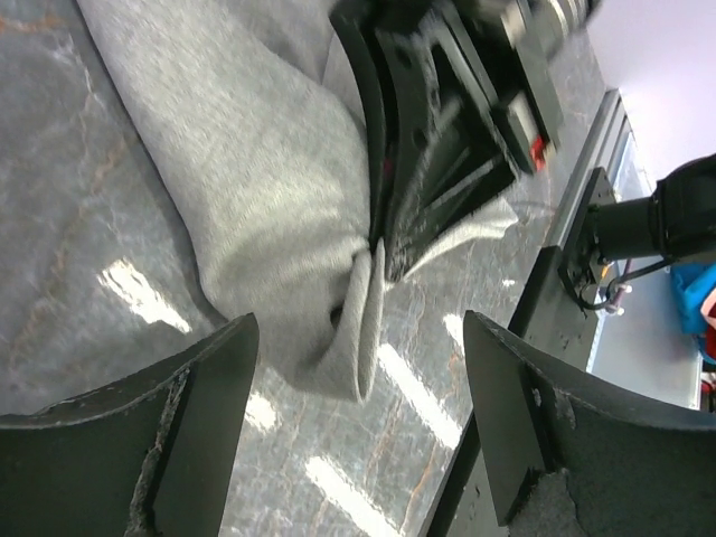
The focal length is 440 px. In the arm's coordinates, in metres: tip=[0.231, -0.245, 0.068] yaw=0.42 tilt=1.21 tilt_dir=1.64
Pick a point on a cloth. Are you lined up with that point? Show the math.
Cloth: pixel (258, 201)
Where the gripper would land if lowered straight down: (309, 329)
Offset right in the image ≈ -0.019 m
Offset up in the image ≈ 0.050 m
Image right, in the arm's axes = (cos(yaw), sin(yaw)) = (cos(0.42), sin(0.42)) = (0.913, 0.408)
Image up, in the arm's axes = (-sin(yaw), cos(yaw)) = (-0.408, 0.913)
Move = offset right × image right + offset up × image up = -0.019 × (0.913, 0.408) + 0.050 × (-0.408, 0.913) = (-0.038, 0.038) m
Goal = tip + move = (0.231, -0.245) + (-0.038, 0.038) = (0.193, -0.207) m
Length of the move = √((-0.038)² + 0.038²) = 0.054 m
Lined up (within 0.02 m)? 0.054 ≥ 0.02, so no
